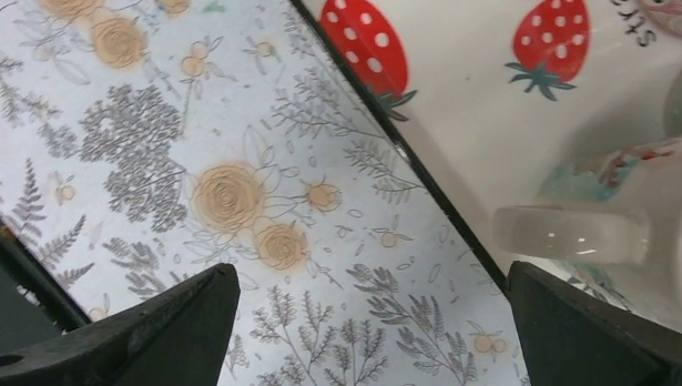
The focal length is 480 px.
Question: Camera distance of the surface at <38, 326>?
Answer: Maybe 28.8cm.

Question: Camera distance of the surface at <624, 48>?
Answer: Maybe 28.0cm.

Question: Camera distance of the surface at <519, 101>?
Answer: Maybe 28.2cm.

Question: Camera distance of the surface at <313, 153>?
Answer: Maybe 28.5cm.

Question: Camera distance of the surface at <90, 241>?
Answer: Maybe 28.7cm.

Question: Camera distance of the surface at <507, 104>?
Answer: Maybe 28.2cm.

